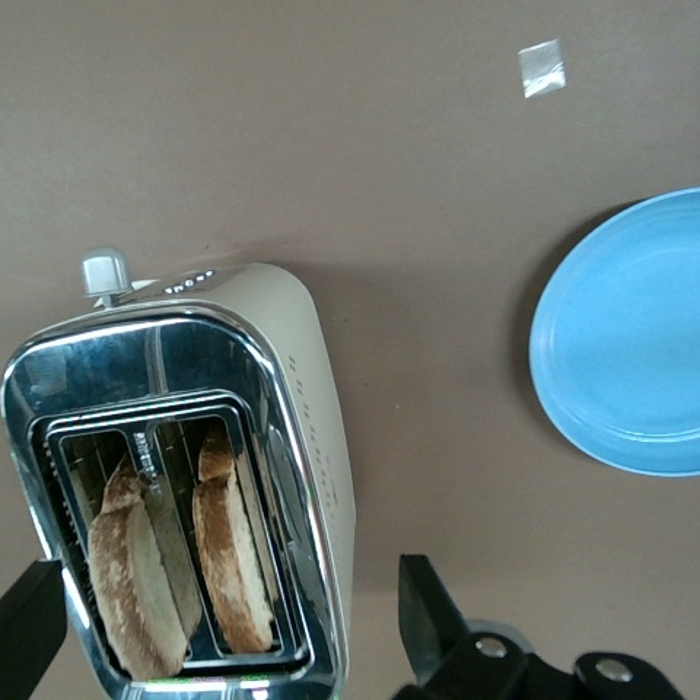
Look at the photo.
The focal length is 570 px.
On the wrist camera, does the arm need to shift up or down to be pointed dead at the blue plate at (x=632, y=339)?
Up
Is the tool tip left of the toaster at (x=177, y=356)? Reply YES or NO.
NO
Homework: in the wrist camera image, how far above or below the gripper axis is the toaster at (x=177, y=356)?
Up: 5.3cm
Estimate how far from the lens the blue plate at (x=632, y=339) is.
Roughly 39.2cm
